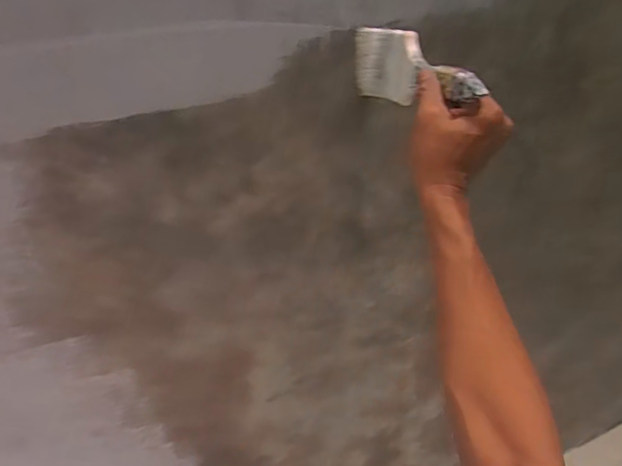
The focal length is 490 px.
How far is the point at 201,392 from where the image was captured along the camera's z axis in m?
0.73

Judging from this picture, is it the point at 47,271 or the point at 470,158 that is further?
the point at 47,271

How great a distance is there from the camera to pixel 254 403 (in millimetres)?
805

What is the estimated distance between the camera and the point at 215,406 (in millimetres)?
766

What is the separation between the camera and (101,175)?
20.65 inches

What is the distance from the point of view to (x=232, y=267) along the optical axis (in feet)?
2.14

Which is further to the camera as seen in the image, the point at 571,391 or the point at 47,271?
the point at 571,391

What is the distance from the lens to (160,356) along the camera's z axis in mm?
670

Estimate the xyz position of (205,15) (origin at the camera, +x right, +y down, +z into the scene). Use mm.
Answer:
(-105, -216, 486)

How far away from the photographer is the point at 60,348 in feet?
1.99

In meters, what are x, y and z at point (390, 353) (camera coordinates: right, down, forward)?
(0.140, 0.212, 0.859)

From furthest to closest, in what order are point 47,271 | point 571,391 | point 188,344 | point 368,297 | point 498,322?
point 571,391
point 368,297
point 188,344
point 47,271
point 498,322

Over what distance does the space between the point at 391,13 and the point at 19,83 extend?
388 mm

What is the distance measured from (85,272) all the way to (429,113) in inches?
16.57

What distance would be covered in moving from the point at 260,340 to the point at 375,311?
19.6 centimetres

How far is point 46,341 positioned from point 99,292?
0.311 ft

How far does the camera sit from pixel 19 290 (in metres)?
0.55

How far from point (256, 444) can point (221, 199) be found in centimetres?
49.4

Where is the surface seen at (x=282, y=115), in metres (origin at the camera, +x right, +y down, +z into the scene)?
(-0.033, -0.136, 0.564)

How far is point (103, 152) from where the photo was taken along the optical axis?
51.6cm

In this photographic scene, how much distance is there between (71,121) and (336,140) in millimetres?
297

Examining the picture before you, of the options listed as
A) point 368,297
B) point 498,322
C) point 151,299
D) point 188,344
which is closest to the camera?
point 498,322
